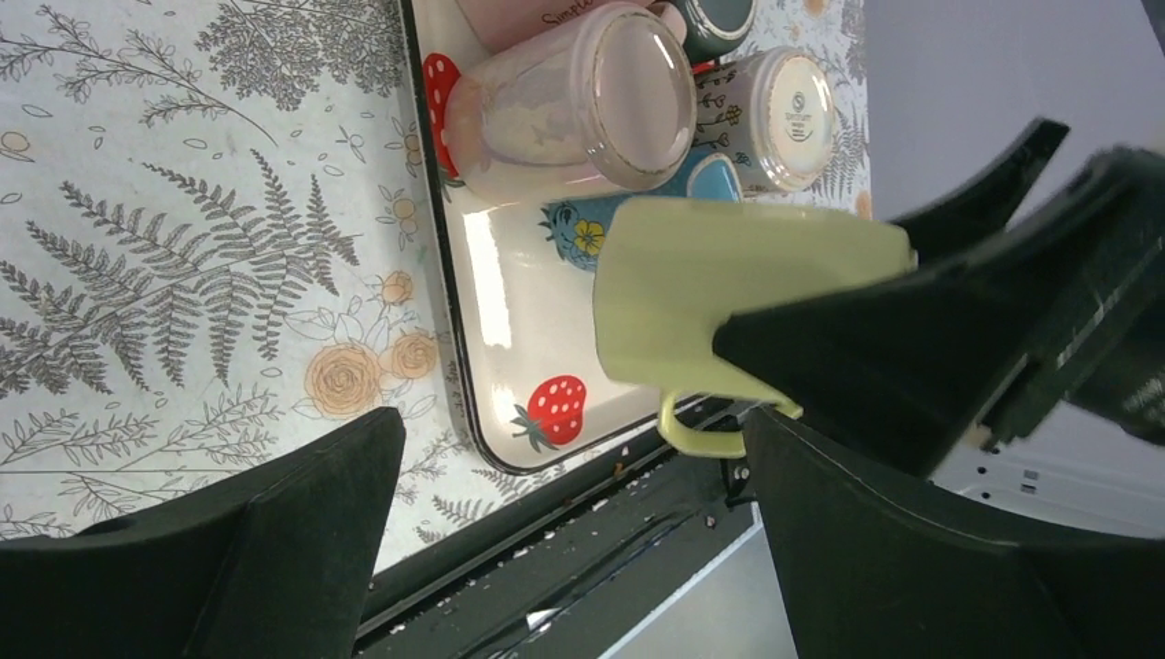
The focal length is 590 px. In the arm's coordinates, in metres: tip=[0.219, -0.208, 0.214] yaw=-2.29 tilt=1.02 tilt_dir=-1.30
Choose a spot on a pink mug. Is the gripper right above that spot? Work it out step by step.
Pink mug: at (495, 30)
Going straight down, the gripper lands at: (315, 346)
Error right in the image ≈ 0.094 m
Error up in the image ≈ 0.174 m
Image right, in the arm's axes = (cos(yaw), sin(yaw)) = (cos(-2.29), sin(-2.29)) = (-0.659, -0.752)
Image up, in the arm's axes = (-sin(yaw), cos(yaw)) = (0.752, -0.659)
Move = error right × image right + error up × image up = 0.094 × (-0.659, -0.752) + 0.174 × (0.752, -0.659) = (0.069, -0.185) m
Goal = tip + move = (0.219, -0.208) + (0.069, -0.185) = (0.288, -0.393) m
Distance to move = √(0.069² + (-0.185)²) = 0.197 m
Lined up (within 0.02 m)? 0.197 ≥ 0.02, so no
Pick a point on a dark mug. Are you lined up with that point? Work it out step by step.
Dark mug: at (717, 41)
Going straight down, the gripper lands at: (315, 346)
Error right in the image ≈ 0.205 m
Error up in the image ≈ 0.177 m
Image right, in the arm's axes = (cos(yaw), sin(yaw)) = (cos(-2.29), sin(-2.29)) = (-0.659, -0.752)
Image up, in the arm's axes = (-sin(yaw), cos(yaw)) = (0.752, -0.659)
Move = error right × image right + error up × image up = 0.205 × (-0.659, -0.752) + 0.177 × (0.752, -0.659) = (-0.002, -0.271) m
Goal = tip + move = (0.219, -0.208) + (-0.002, -0.271) = (0.217, -0.479) m
Distance to move = √((-0.002)² + (-0.271)²) = 0.271 m
Lined up (within 0.02 m)? 0.271 ≥ 0.02, so no
